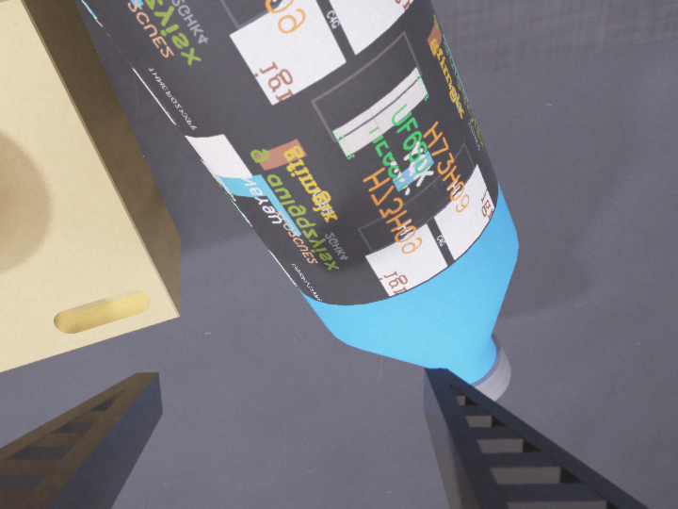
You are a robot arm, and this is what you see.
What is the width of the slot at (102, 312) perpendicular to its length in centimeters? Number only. 0.8
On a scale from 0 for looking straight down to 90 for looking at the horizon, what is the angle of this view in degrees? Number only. 35
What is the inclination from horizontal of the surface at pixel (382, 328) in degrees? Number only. 28
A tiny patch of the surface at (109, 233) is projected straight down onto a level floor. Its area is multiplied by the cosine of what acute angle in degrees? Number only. 0
